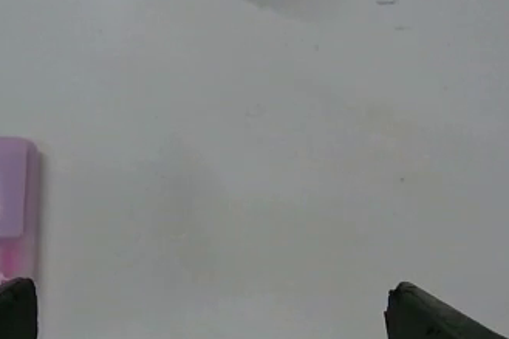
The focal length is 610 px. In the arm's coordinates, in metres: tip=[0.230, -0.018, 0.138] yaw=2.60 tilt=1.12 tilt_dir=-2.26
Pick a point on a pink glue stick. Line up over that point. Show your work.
Pink glue stick: at (5, 251)
Spot straight below the gripper: (134, 323)
Gap right in the picture ≈ -0.056 m
Gap up in the picture ≈ 0.027 m
Picture right, in the arm's axes = (cos(yaw), sin(yaw)) = (cos(2.60), sin(2.60)) = (-0.857, 0.516)
Picture up, in the arm's axes = (-sin(yaw), cos(yaw)) = (-0.516, -0.857)
Move = gap right × picture right + gap up × picture up = -0.056 × (-0.857, 0.516) + 0.027 × (-0.516, -0.857) = (0.034, -0.052) m
Target = tip + move = (0.230, -0.018) + (0.034, -0.052) = (0.264, -0.070) m
Length of the move = √(0.034² + (-0.052)²) = 0.062 m
Lined up to begin with (within 0.02 m)? 0.062 ≥ 0.02, so no
